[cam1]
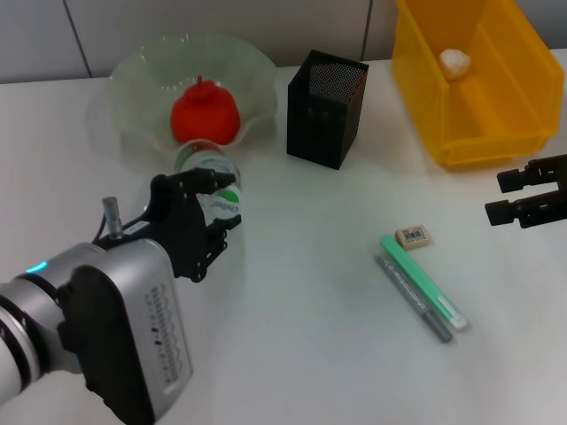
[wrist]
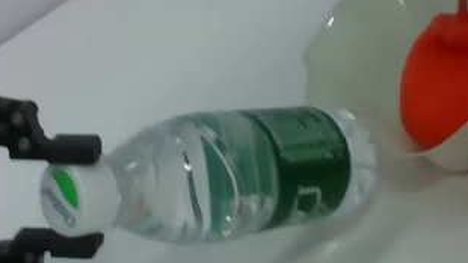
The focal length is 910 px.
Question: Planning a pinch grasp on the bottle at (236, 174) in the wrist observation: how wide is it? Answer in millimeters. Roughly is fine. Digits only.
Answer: 62

